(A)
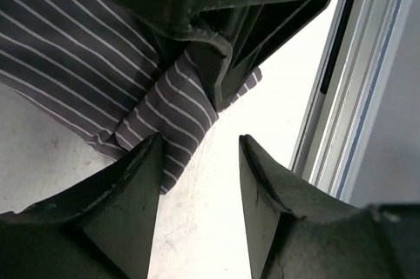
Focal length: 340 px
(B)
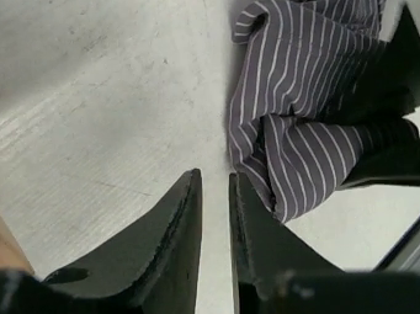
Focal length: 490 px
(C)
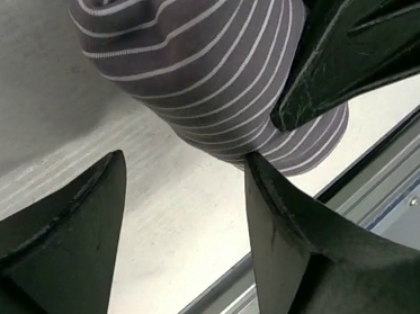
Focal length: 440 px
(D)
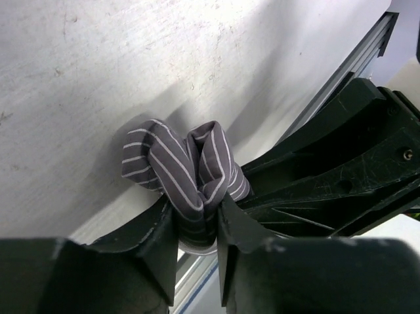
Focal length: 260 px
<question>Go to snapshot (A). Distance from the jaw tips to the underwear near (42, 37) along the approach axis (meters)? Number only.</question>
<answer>0.030</answer>
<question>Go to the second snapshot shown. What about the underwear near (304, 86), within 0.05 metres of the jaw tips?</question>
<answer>No.</answer>
